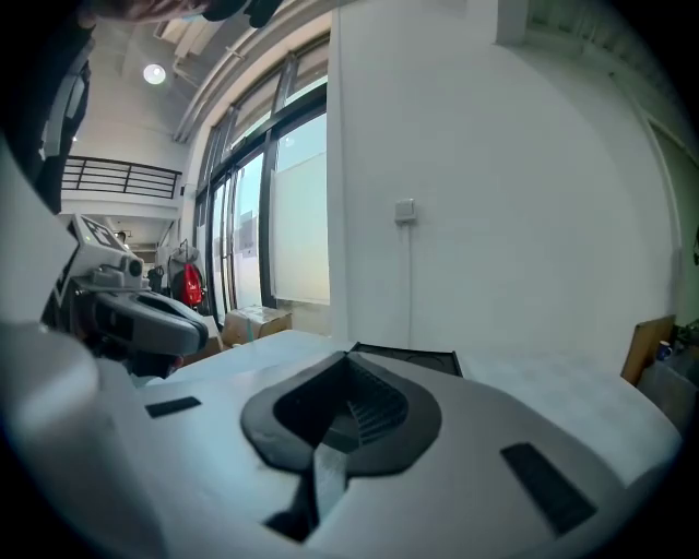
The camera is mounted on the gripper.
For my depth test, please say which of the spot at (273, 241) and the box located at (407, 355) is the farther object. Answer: spot at (273, 241)
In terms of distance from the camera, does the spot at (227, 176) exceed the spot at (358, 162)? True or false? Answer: true
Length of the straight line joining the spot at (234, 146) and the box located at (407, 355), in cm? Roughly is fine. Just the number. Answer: 294
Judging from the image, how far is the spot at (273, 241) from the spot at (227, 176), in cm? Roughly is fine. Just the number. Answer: 157
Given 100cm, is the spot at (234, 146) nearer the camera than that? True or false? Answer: false
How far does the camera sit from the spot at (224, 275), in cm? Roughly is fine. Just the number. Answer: 185
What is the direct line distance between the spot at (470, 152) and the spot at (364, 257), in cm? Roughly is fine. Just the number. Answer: 64
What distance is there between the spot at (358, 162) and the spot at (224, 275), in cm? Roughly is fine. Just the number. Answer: 211
